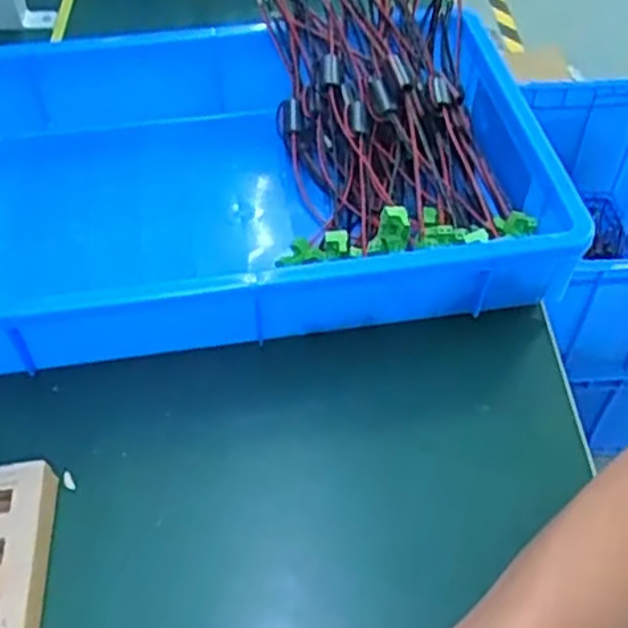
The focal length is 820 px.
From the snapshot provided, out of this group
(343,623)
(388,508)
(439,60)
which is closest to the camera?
(343,623)

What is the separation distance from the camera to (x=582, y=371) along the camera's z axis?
3.565ft

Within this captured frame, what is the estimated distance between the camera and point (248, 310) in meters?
0.50

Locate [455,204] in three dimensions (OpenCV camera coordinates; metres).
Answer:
(0.099, -0.076, 0.571)

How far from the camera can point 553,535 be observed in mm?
389

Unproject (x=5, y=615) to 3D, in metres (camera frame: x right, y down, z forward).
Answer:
(-0.153, 0.150, 0.404)

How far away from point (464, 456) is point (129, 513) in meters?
0.20

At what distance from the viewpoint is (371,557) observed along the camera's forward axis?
0.45 metres

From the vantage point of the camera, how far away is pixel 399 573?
17.42 inches

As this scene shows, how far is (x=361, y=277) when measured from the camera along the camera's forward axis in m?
0.49

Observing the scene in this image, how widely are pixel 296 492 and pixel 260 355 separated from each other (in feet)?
0.32

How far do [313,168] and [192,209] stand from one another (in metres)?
0.10

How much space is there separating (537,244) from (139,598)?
0.994ft

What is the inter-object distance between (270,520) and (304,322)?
13.1 centimetres

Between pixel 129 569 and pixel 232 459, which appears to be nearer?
pixel 129 569

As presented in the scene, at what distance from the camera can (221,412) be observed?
20.19 inches

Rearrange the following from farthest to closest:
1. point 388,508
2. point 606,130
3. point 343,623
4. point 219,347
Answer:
point 606,130 → point 219,347 → point 388,508 → point 343,623

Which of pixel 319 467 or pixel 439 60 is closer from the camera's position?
pixel 319 467

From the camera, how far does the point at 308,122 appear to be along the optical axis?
61.7 centimetres

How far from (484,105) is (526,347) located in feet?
0.61

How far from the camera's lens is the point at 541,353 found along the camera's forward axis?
539 mm

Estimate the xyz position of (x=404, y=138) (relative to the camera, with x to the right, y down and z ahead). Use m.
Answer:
(0.065, -0.126, 0.589)

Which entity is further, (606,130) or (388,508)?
(606,130)
